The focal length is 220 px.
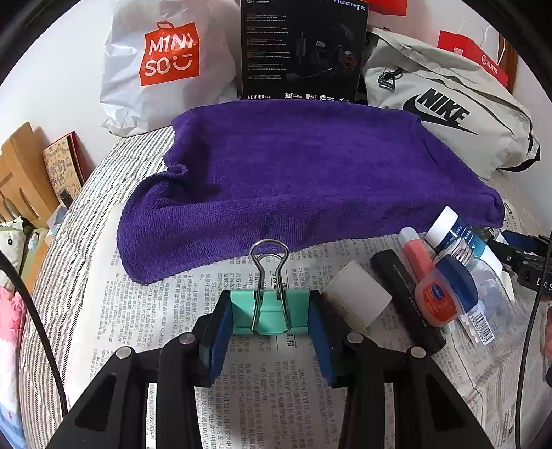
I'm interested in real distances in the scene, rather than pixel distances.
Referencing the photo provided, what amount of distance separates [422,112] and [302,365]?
1.349 ft

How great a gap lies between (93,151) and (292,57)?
57.1 cm

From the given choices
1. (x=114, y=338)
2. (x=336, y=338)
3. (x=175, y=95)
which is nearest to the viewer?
(x=336, y=338)

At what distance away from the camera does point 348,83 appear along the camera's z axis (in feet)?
1.07

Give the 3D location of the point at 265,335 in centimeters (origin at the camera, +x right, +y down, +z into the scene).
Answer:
(-0.5, 6.1, 11.0)

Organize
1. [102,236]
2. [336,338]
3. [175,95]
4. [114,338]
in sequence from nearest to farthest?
[336,338]
[114,338]
[102,236]
[175,95]

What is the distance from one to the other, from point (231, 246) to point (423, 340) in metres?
0.14

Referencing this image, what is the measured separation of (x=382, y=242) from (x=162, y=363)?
0.524 feet

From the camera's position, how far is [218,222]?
4.78 inches

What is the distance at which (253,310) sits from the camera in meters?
0.11

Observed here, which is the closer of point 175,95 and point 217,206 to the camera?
point 217,206

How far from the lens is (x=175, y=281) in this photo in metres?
0.13

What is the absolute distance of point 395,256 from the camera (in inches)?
5.29

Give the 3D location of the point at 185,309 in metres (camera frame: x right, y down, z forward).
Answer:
(-0.055, 0.051, 0.117)

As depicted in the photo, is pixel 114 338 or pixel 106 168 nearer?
pixel 114 338

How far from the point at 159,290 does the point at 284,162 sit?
161 millimetres

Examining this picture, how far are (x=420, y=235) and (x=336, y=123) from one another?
198 mm

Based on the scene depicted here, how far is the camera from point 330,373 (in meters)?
0.06

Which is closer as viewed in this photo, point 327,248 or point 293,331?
point 293,331

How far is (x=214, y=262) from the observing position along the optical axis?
0.14 m

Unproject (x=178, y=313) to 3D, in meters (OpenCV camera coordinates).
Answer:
(-0.059, 0.053, 0.115)

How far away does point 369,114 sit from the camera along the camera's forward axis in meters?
0.28

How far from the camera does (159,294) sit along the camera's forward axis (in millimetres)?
122
